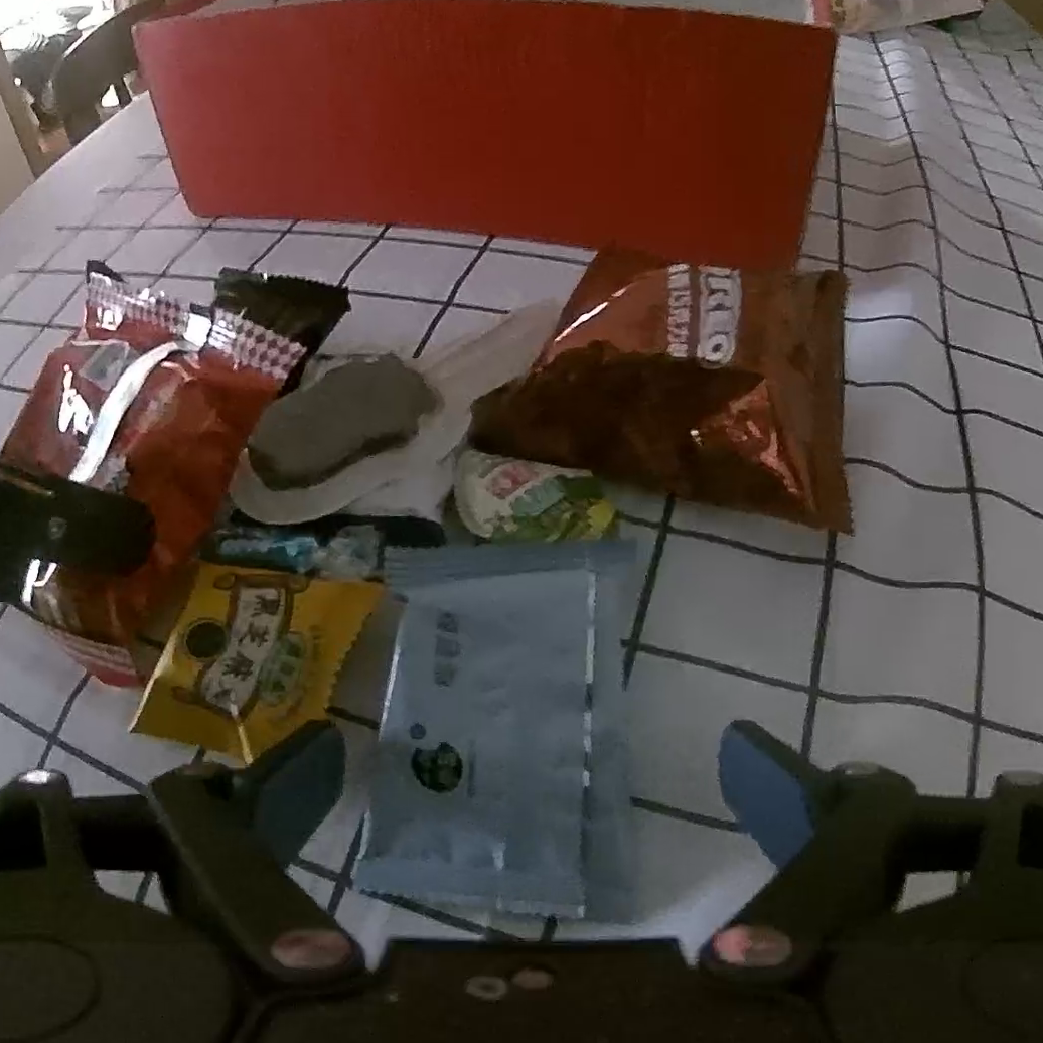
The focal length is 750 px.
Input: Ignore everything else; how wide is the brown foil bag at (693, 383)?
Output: around 8.2 centimeters
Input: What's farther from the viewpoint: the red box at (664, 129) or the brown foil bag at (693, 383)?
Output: the red box
